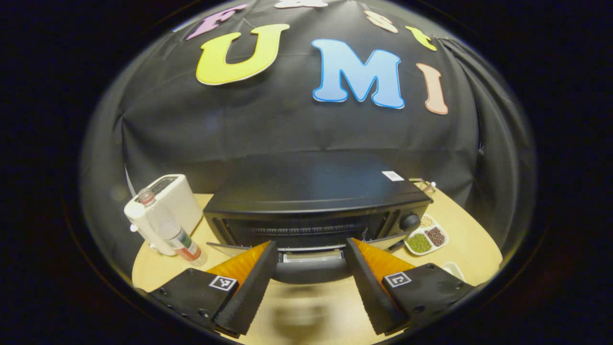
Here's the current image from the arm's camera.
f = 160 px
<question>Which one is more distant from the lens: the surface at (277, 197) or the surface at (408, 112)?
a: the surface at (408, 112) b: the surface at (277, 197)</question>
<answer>a: the surface at (408, 112)</answer>
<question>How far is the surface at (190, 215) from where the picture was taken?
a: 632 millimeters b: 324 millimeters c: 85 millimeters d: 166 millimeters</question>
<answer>b: 324 millimeters</answer>
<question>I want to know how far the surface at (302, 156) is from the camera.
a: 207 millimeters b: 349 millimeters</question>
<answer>b: 349 millimeters</answer>
